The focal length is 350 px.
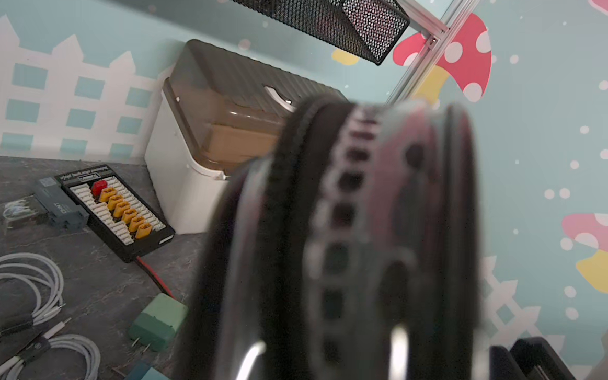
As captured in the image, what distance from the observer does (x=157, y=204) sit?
58.8 centimetres

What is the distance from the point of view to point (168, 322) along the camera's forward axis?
1.455 ft

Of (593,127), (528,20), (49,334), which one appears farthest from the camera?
(528,20)

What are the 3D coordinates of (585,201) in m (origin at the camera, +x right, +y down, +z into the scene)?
(0.523, 0.022, 0.560)

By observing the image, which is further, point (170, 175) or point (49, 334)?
point (170, 175)

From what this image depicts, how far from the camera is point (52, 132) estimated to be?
58.9cm

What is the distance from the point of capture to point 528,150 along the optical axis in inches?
25.18

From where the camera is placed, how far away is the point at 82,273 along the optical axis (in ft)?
1.553

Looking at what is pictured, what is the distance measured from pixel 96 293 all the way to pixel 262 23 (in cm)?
42.7

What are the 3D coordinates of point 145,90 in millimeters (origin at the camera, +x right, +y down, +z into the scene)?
(-235, -146, 602)

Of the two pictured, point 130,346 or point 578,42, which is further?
point 578,42

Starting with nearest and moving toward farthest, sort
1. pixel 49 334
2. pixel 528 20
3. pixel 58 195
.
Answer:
pixel 49 334, pixel 58 195, pixel 528 20

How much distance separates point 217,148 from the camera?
1.596 feet

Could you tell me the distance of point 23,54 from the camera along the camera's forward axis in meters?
0.508

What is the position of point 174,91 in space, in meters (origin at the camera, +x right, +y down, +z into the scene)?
(-0.176, -0.134, 0.547)

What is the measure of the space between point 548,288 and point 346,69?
58.9 centimetres

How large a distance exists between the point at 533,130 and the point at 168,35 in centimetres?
67.0

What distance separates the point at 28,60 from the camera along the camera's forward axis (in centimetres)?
51.5

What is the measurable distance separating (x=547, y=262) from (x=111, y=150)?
0.802 m

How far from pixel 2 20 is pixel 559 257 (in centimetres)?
88.8

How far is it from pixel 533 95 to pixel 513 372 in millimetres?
681

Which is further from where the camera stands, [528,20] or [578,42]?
[528,20]

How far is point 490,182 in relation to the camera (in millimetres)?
701
